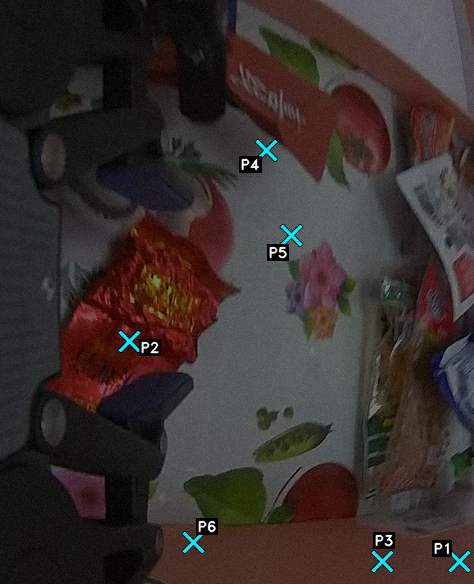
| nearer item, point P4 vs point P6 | point P6 |
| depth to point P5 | 24.8 centimeters |
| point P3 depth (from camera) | 17.2 centimeters |
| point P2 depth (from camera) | 15.2 centimeters |
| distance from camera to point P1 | 17.0 centimeters |
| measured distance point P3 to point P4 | 21.9 centimeters |
